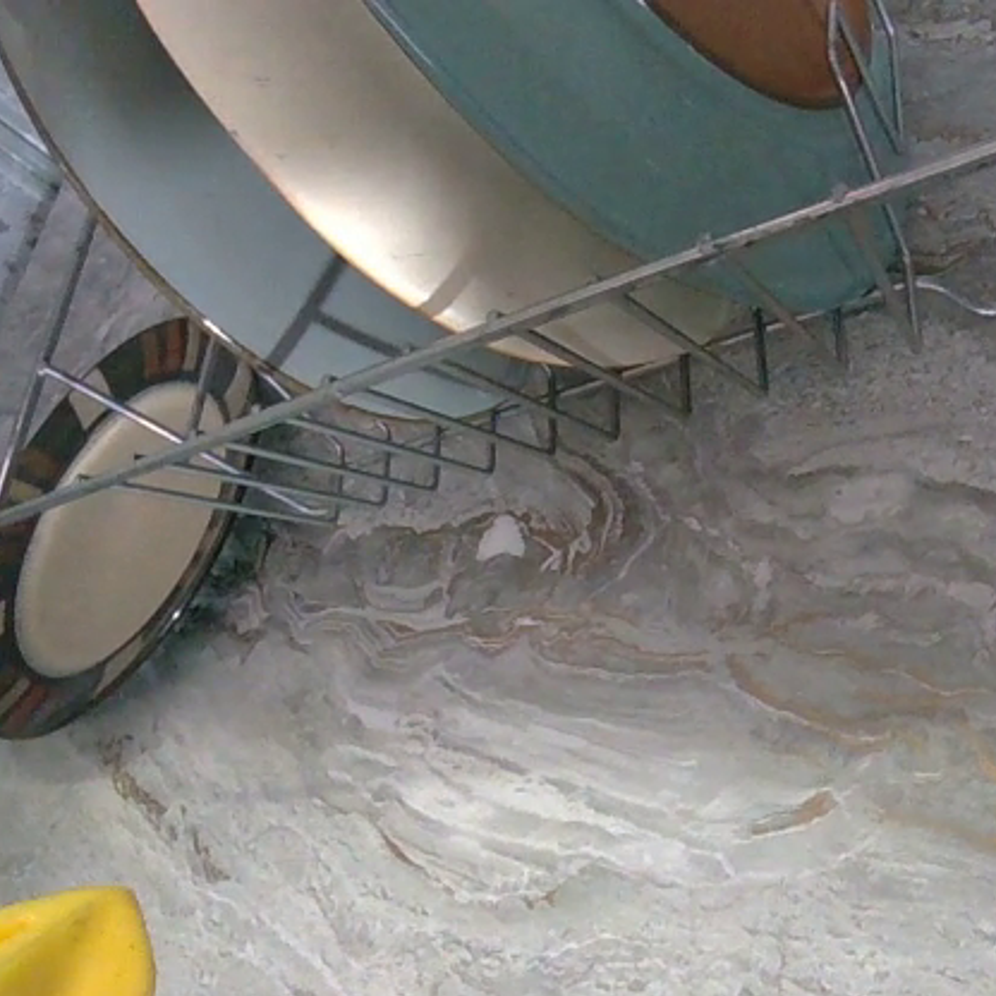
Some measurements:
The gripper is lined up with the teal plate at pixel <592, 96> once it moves two millimetres left and seventy-nine millimetres up.
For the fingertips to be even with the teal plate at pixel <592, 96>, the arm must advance one hundred forty-seven millimetres.
